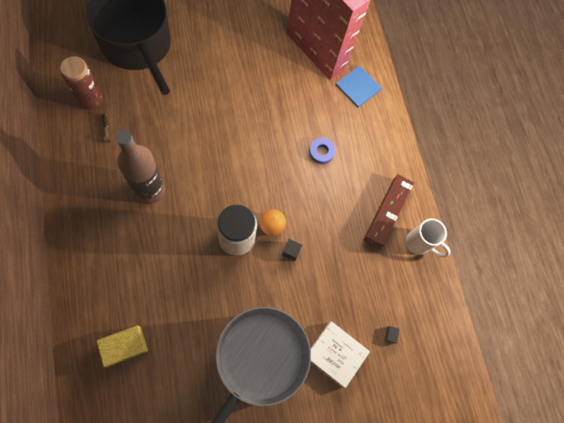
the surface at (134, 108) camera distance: 130.2 cm.
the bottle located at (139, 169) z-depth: 104.0 cm.
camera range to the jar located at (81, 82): 116.9 cm.
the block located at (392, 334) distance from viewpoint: 116.3 cm.
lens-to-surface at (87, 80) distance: 117.8 cm.
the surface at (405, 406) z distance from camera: 113.7 cm.
